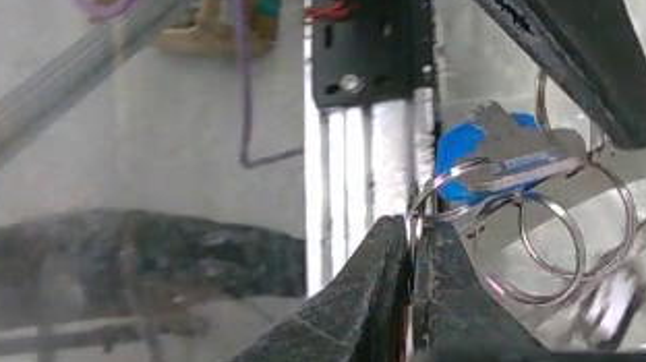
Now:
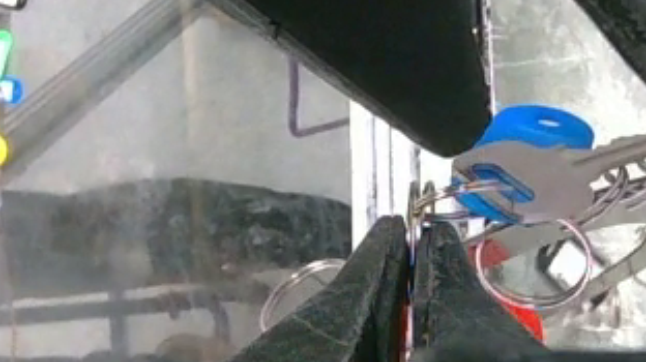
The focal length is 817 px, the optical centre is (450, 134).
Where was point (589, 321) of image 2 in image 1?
hidden
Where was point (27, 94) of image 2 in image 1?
out of view
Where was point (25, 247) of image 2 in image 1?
out of view
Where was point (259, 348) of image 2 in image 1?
on the gripper
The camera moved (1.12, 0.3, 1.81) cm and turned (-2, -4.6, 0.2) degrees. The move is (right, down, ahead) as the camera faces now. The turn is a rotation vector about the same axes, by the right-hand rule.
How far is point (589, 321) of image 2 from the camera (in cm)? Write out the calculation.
In image 1: hidden, so can't triangulate
Depth ≈ 41.7 cm
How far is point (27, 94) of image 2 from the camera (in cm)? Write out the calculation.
In image 1: out of view, so can't triangulate
Depth ≈ 68.5 cm
